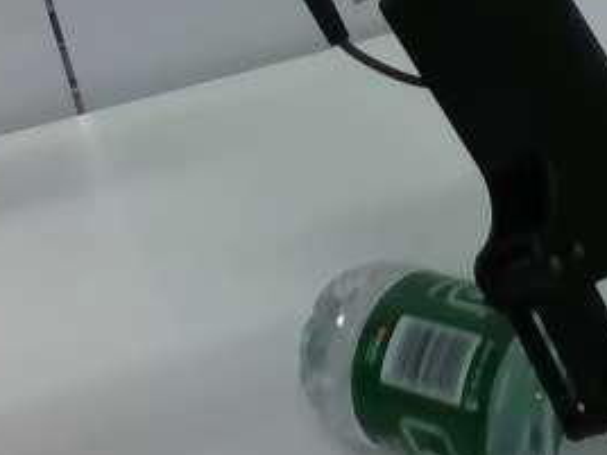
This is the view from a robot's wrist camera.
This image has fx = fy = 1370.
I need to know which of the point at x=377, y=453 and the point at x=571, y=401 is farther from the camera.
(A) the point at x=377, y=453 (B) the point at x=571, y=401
A
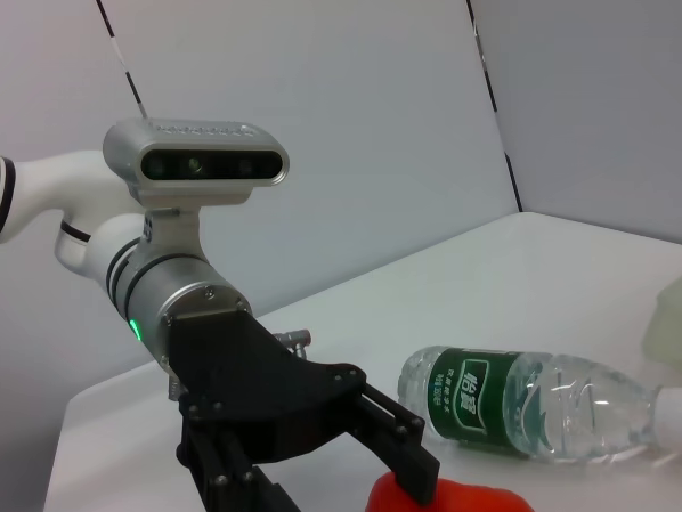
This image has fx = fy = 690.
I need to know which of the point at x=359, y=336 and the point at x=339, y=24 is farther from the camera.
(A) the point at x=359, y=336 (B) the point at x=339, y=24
B
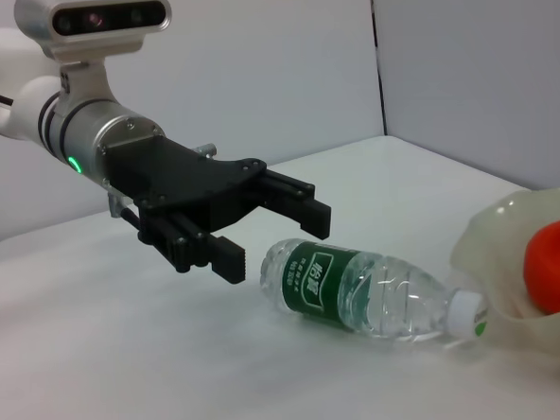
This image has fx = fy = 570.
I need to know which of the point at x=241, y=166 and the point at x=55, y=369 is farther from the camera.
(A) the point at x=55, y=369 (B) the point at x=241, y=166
A
